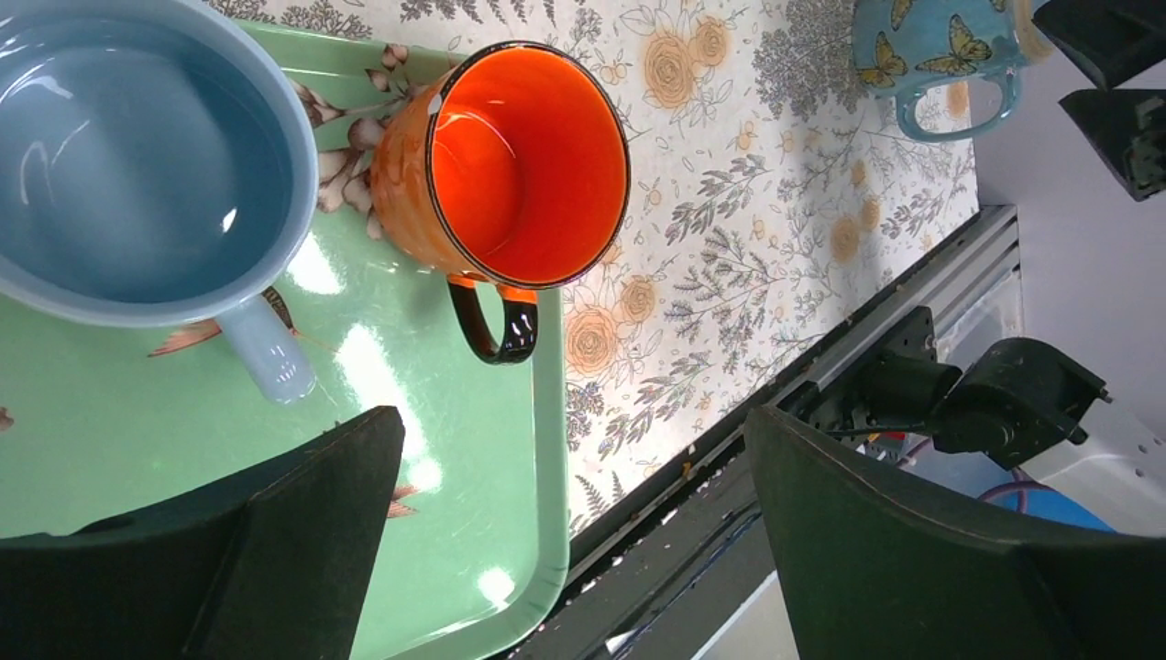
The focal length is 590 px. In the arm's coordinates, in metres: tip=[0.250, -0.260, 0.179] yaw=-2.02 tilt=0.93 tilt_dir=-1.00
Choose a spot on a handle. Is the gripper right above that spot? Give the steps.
Handle: pixel (264, 344)
Going straight down, the gripper lands at: (385, 341)
Offset right in the image ≈ -0.060 m
Offset up in the image ≈ 0.012 m
Image right, in the arm's axes = (cos(yaw), sin(yaw)) = (cos(-2.02), sin(-2.02)) = (-0.434, -0.901)
Image up, in the arm's axes = (-sin(yaw), cos(yaw)) = (0.901, -0.434)
Move = offset right × image right + offset up × image up = -0.060 × (-0.434, -0.901) + 0.012 × (0.901, -0.434) = (0.037, 0.049) m
New position = tip + move = (0.250, -0.260) + (0.037, 0.049) = (0.287, -0.211) m
Distance to move = √(0.037² + 0.049²) = 0.061 m
Lined up (within 0.02 m)? 0.061 ≥ 0.02, so no
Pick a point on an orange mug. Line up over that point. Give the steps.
Orange mug: pixel (499, 157)
Going straight down, the gripper lands at: (385, 341)
Offset right in the image ≈ 0.057 m
Offset up in the image ≈ 0.090 m
Image right, in the arm's axes = (cos(yaw), sin(yaw)) = (cos(-2.02), sin(-2.02)) = (-0.434, -0.901)
Image up, in the arm's axes = (-sin(yaw), cos(yaw)) = (0.901, -0.434)
Move = offset right × image right + offset up × image up = 0.057 × (-0.434, -0.901) + 0.090 × (0.901, -0.434) = (0.056, -0.090) m
New position = tip + move = (0.250, -0.260) + (0.056, -0.090) = (0.306, -0.350) m
Distance to move = √(0.056² + (-0.090)²) = 0.106 m
Lined up before moving (within 0.02 m)? 0.106 ≥ 0.02, so no
